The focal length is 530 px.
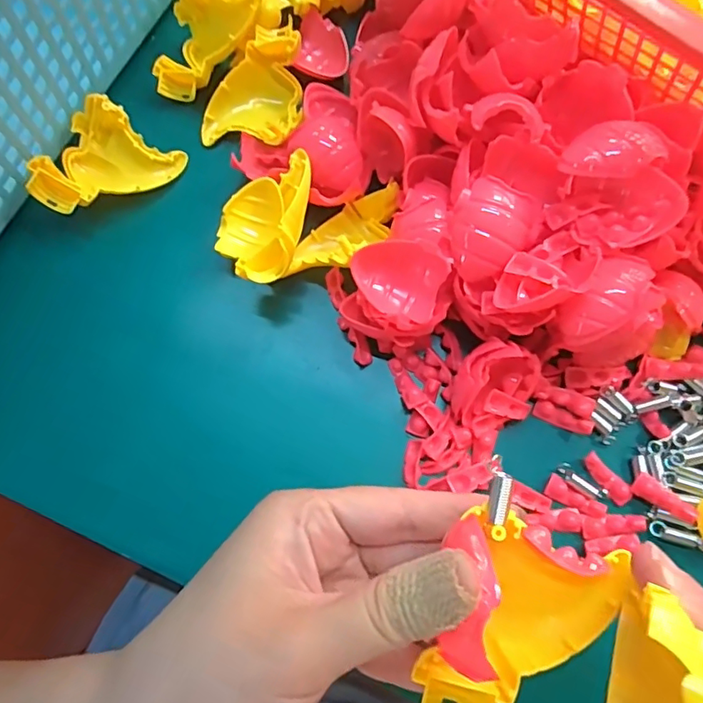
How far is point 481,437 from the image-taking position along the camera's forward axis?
0.266 metres

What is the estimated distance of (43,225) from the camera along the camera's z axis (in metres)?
0.309

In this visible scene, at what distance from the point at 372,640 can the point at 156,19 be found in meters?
0.363

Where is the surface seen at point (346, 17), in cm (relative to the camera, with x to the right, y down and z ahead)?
(-0.3, -21.4, 34.4)

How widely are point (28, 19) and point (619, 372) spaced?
332 mm

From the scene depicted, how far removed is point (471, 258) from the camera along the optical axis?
0.814ft

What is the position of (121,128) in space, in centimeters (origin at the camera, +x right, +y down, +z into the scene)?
(-12.9, -12.6, 30.3)

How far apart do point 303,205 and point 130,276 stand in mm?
166

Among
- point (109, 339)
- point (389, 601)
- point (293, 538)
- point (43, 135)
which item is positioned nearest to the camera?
point (389, 601)

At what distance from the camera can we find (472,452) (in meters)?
0.270

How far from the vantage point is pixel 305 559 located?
0.175m

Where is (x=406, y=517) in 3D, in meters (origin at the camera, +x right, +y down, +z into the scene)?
(0.020, 0.060, 0.189)

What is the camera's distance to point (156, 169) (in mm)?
315

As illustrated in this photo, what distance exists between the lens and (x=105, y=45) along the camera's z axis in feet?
1.003

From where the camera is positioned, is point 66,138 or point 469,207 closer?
point 469,207

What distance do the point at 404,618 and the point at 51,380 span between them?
12.38 inches

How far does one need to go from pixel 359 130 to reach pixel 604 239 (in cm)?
14.1

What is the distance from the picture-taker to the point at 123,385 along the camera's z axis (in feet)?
1.354

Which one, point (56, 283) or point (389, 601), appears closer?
point (389, 601)

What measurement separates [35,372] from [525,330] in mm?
315

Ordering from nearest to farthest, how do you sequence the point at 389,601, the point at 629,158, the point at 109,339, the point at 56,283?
the point at 389,601 → the point at 629,158 → the point at 56,283 → the point at 109,339

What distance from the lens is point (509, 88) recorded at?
247 mm

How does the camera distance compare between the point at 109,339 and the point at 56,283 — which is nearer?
the point at 56,283
